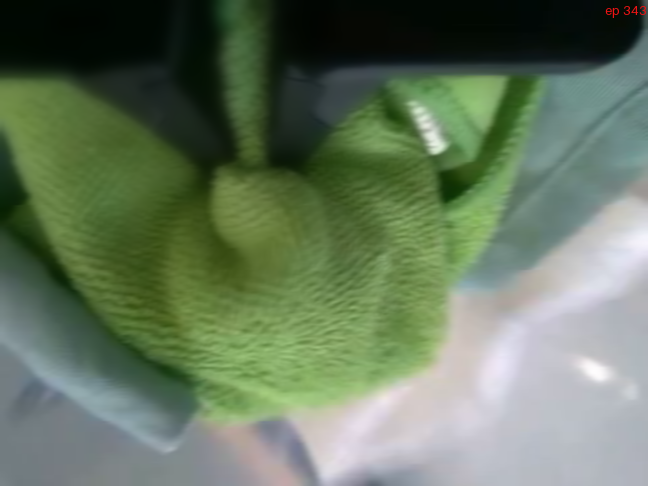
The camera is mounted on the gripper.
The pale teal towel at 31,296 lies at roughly 8cm from the camera.
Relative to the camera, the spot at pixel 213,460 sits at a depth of 24cm.
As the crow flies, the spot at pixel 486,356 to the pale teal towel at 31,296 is 20cm.
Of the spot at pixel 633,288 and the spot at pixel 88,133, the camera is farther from the spot at pixel 633,288.
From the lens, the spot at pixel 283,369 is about 10cm away.
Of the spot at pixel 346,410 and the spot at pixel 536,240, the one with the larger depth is the spot at pixel 346,410.
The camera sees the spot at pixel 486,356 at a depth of 22cm.
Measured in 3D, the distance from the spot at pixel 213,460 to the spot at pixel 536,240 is 20cm.
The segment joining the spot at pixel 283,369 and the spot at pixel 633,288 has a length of 20cm.
